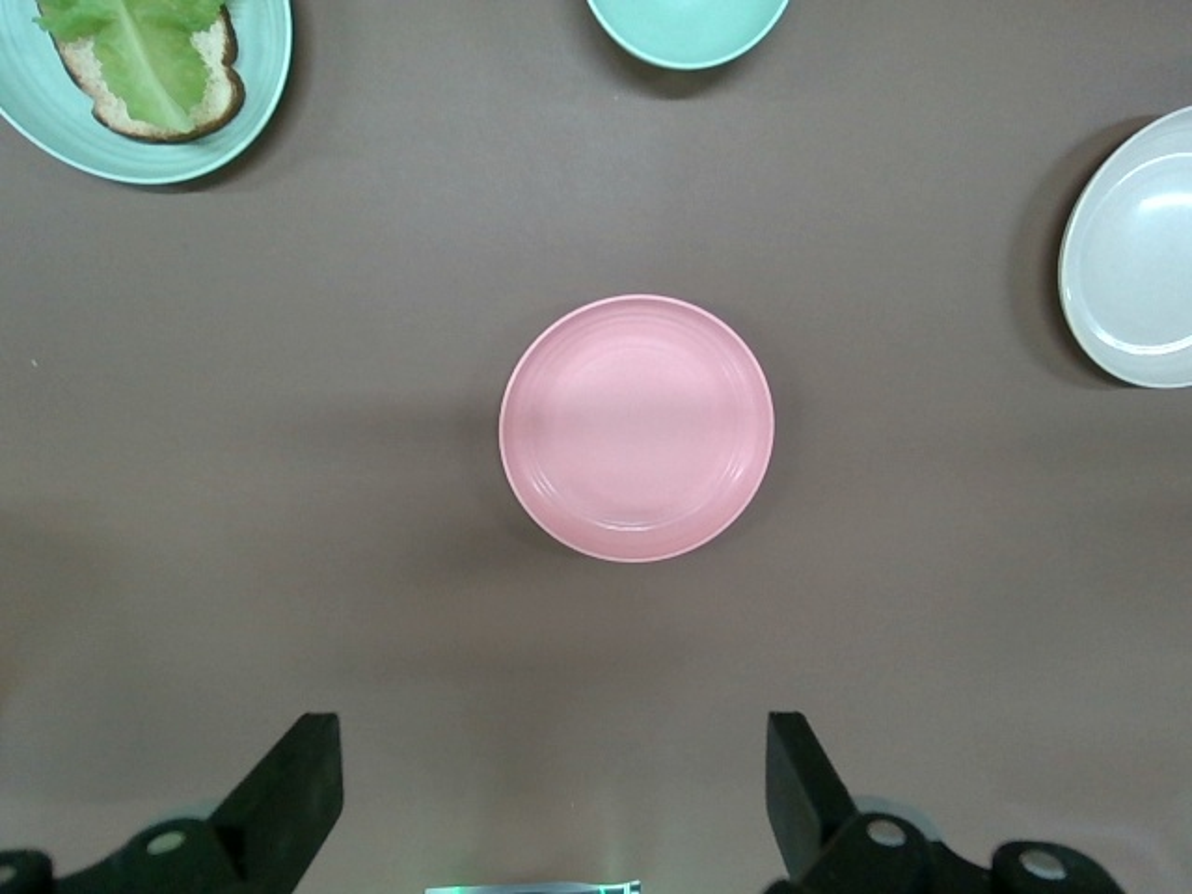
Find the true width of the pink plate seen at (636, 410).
Approx. 0.20 meters.

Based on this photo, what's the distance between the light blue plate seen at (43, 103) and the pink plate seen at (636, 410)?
Approx. 0.43 meters.

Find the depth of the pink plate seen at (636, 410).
Approx. 0.54 meters.

